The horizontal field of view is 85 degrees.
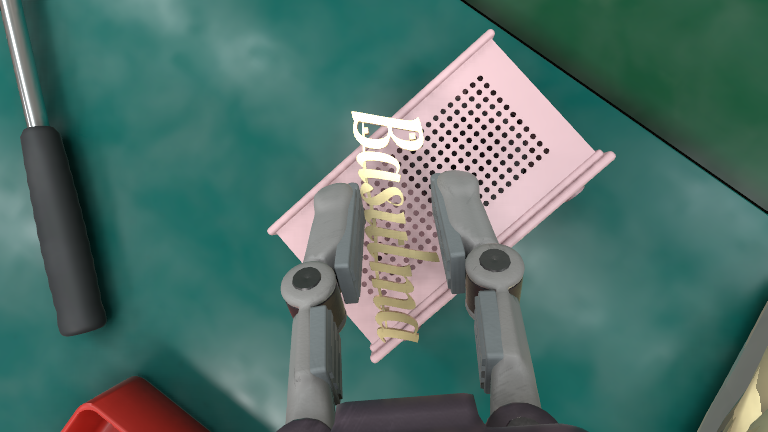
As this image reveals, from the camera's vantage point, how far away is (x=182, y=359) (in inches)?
9.79

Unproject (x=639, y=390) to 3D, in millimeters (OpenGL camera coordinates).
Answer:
(140, -96, -230)

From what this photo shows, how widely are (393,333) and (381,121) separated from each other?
66 millimetres

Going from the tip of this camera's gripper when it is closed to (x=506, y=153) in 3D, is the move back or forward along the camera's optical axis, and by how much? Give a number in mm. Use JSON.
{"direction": "forward", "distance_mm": 33}

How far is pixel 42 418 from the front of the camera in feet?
0.84

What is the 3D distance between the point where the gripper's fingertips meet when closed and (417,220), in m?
0.04

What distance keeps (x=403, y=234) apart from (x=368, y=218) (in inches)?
0.47

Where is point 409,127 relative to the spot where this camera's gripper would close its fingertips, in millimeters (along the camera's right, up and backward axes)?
(4, 29, -8)

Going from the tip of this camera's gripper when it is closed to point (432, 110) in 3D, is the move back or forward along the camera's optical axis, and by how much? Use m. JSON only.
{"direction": "forward", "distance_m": 0.035}

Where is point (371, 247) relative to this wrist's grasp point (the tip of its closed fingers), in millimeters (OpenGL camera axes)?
(-8, -8, -10)

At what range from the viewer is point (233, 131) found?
0.24 m

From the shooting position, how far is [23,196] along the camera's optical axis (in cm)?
25.5

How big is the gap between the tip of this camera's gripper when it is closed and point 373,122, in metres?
0.03

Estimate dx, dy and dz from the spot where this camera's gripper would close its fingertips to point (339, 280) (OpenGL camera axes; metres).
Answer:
(-0.015, -0.014, 0.018)

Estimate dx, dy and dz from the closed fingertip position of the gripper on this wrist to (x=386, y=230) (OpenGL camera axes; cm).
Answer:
(-0.3, -0.3, -1.0)

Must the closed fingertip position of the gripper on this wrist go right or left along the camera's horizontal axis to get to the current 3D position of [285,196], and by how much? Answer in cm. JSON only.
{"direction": "left", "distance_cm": 6.1}

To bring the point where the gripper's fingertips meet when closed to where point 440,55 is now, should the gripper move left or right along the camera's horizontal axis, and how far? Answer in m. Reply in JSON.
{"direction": "right", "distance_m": 0.028}

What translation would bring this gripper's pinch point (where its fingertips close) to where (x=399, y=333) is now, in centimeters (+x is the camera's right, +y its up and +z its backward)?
(0.1, -3.5, -1.1)

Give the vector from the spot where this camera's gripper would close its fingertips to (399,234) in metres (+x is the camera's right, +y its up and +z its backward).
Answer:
(0.001, -0.004, -0.010)
